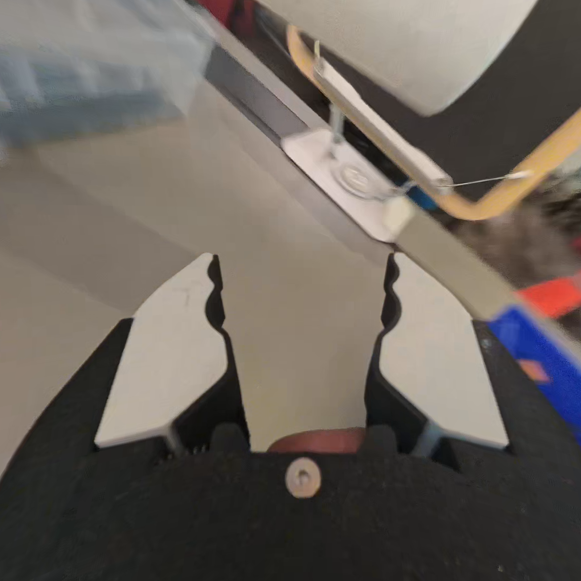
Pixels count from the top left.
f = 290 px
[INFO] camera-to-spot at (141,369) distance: 3.0 inches.
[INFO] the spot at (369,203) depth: 18.6 inches.
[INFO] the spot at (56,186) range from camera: 10.5 inches.
